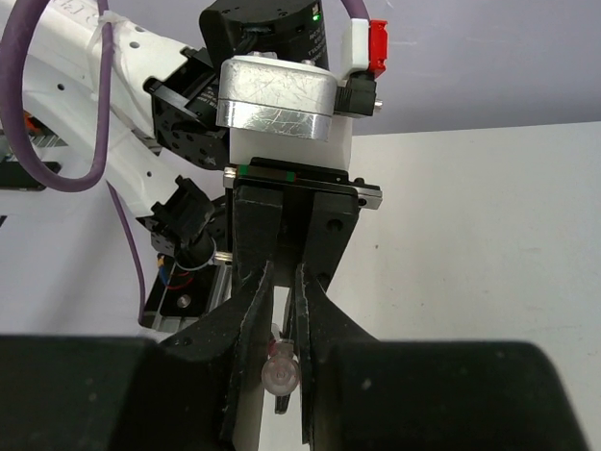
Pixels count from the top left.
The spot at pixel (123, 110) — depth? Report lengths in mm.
299 millimeters
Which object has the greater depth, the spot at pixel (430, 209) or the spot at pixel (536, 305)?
The spot at pixel (430, 209)
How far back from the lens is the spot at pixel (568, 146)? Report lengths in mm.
595 millimeters
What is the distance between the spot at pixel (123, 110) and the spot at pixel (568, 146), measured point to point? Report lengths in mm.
643 millimeters
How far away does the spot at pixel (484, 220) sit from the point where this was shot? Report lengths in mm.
538 millimeters
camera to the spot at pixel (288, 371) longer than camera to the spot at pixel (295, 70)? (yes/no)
No
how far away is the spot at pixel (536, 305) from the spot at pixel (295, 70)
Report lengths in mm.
455 millimeters
